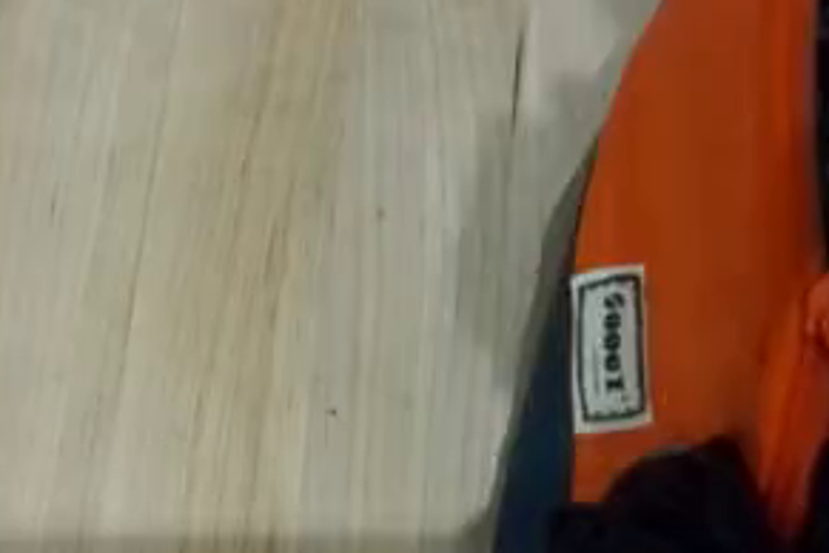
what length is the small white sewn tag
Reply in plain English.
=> It measures roughly 3.3 cm.
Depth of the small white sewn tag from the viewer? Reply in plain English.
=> Somewhere near 21.1 cm.
